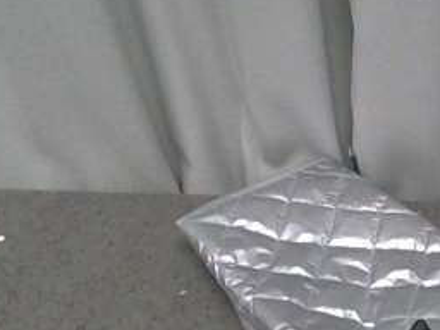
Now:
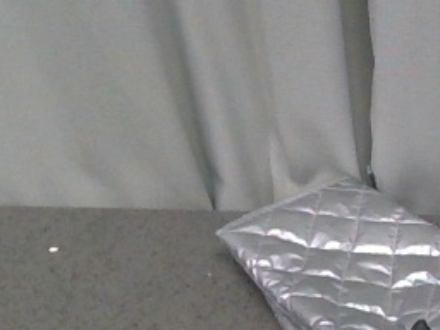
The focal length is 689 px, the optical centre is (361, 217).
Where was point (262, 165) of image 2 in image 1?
[233, 145]
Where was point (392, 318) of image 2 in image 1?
[369, 325]
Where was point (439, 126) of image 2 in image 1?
[427, 103]
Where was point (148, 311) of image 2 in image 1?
[99, 311]
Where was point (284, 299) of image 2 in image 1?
[247, 302]
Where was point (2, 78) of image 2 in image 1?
out of view
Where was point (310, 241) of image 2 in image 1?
[280, 233]
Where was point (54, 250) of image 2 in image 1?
[0, 239]
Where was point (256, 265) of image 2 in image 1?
[219, 261]
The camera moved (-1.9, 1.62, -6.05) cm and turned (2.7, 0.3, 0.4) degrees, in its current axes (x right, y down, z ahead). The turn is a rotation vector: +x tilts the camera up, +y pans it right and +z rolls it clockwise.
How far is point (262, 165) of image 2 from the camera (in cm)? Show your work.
Same point in image 1: (233, 145)
Lens distortion: small
Corrected for the turn = (233, 145) rotated by (-2.7, -0.3, -0.4) degrees = (229, 179)
Shift in x = 229 - 262 = -33 px
Pixels from centre = 229 - 361 = -132 px
Depth = (focal length * move right - pixels from centre * move ahead) / shift = (689 * (-1.9) - (-132) * (-6.05)) / (-33) = (-1309.1 - 798.6) / (-33) = -2107.7 / (-33) = 63.9 cm
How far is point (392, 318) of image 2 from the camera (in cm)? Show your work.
Same point in image 1: (369, 325)
Lens distortion: small
Corrected for the turn = (369, 325) rotated by (-2.7, -0.3, -0.4) degrees = (366, 358)
Shift in y = 358 - 318 = 40 px
Pixels from centre = 358 - 217 = 141 px
Depth = (focal length * move down - pixels from centre * move ahead) / shift = (689 * 1.62 - 141 * (-6.05)) / 40 = (1116.18 - (-853.05)) / 40 = 1969.23 / 40 = 49.2 cm
